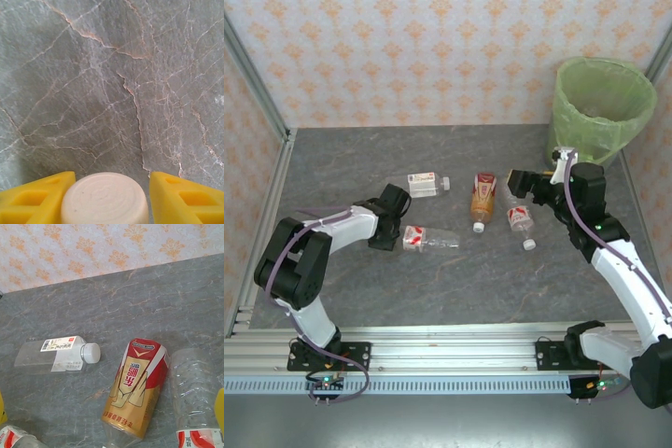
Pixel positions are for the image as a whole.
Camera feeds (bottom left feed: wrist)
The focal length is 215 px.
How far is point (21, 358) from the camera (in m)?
0.48
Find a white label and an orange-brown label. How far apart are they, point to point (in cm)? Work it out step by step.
White label: pixel (62, 344), depth: about 44.6 cm
Orange-brown label: pixel (137, 388), depth: about 30.4 cm
Difference across the image: about 14.4 cm
Depth difference = 44.6 - 30.4 = 14.2 cm
Straight-line distance = sqrt(difference across the image^2 + depth difference^2) = sqrt(14.4^2 + 14.2^2) = 20.2 cm
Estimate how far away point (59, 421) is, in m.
0.40
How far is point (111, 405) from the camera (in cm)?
30.4
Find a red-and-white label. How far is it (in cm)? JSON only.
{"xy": [200, 440], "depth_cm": 23.4}
